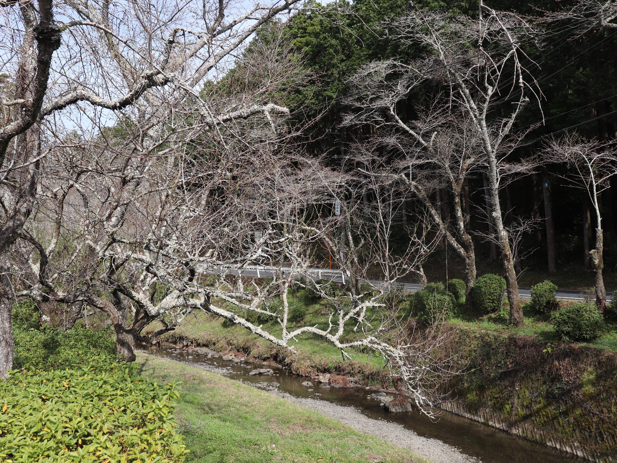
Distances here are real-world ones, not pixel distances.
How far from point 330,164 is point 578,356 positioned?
1375 centimetres

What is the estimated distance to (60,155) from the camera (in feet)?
17.6

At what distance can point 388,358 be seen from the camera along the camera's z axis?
17.7ft

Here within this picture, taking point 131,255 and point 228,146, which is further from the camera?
point 131,255

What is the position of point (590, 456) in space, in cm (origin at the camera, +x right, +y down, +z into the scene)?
(577, 461, 885)

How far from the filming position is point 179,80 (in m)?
2.93

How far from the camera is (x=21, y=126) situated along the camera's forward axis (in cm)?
352

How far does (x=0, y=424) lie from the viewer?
2.98 meters

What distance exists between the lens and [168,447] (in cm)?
321

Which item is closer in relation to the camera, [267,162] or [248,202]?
[267,162]

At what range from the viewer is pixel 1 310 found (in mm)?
4695

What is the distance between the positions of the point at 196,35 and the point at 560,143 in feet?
49.5

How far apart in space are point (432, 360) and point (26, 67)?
11.1 metres

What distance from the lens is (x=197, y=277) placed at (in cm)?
583

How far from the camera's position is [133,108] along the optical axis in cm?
495

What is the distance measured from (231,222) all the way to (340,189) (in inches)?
348

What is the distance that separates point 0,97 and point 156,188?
2043mm

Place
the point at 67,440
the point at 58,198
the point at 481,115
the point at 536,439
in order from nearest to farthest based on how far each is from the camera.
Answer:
the point at 67,440, the point at 58,198, the point at 536,439, the point at 481,115

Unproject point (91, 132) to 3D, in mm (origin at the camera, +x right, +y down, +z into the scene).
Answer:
(-2416, -1097, 4686)

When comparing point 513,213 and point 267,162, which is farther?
point 513,213

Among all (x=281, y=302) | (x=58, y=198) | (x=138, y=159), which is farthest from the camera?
(x=281, y=302)

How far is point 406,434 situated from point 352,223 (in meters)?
10.5

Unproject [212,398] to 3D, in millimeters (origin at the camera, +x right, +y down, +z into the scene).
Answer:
(-2384, 4148, 10528)
